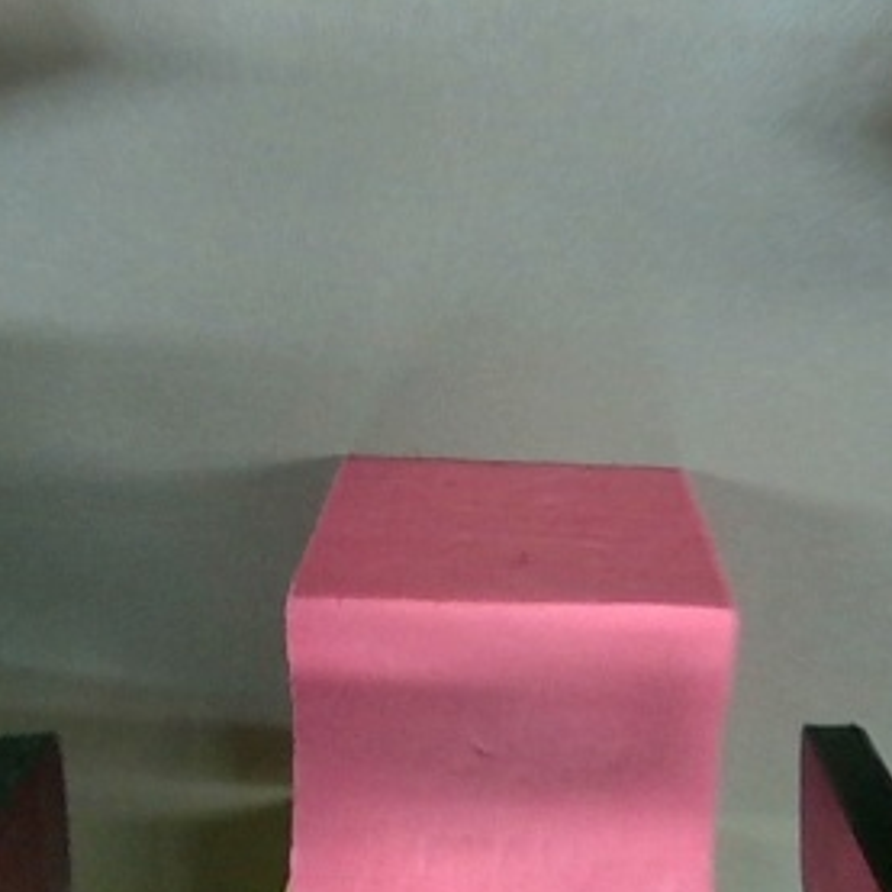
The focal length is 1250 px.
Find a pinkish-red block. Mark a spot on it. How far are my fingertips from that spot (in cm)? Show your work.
Where the fingertips would meet: pixel (434, 751), depth ≈ 16.4 cm
Pinkish-red block: pixel (513, 710), depth ≈ 16.5 cm
Ahead = object depth - fingertip depth = 16.5 - 16.4 = 0.1 cm
Right of the fingertips ≈ 1.0 cm
Down from the fingertips ≈ -0.5 cm
Straight-line distance = √(ahead² + right² + down²) = √(0.1² + 1.0² + (-0.5)²) = 1.1 cm
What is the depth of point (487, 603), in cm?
16.3
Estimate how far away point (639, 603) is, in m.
0.165
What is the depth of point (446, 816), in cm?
16.8
